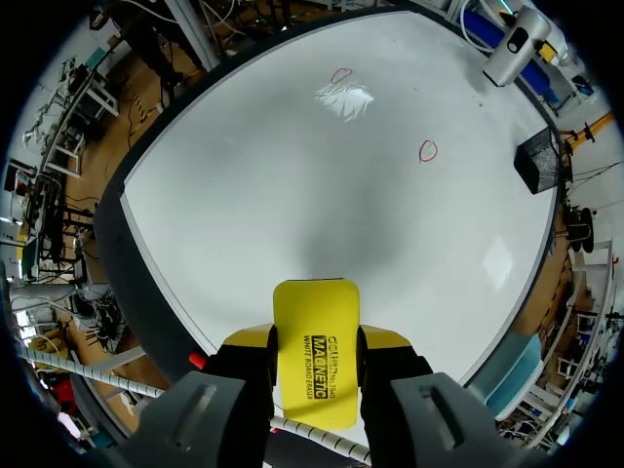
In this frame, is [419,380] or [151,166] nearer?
[419,380]

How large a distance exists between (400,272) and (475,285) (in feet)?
0.36

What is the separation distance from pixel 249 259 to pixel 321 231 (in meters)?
0.08

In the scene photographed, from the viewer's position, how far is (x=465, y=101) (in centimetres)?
21.6

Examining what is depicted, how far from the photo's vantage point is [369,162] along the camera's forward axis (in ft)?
0.69

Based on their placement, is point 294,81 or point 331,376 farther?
point 294,81

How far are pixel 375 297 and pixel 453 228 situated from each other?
0.12m

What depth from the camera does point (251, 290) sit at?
200 mm

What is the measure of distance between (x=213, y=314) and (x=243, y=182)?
0.498 feet

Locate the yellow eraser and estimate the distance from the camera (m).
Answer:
(314, 323), 0.098 m

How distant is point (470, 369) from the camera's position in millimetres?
177

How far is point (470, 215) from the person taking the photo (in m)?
0.20

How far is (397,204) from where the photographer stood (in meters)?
0.20

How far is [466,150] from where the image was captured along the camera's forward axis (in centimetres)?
20.7

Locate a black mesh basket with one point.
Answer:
[536,161]

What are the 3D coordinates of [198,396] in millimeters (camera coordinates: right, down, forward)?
(-37, 49, 41)

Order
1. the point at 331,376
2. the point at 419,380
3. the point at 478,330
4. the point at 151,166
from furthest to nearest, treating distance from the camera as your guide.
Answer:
the point at 151,166, the point at 478,330, the point at 331,376, the point at 419,380

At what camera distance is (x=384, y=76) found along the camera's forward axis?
22.4cm

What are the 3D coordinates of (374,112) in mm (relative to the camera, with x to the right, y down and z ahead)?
(73, -159, 216)
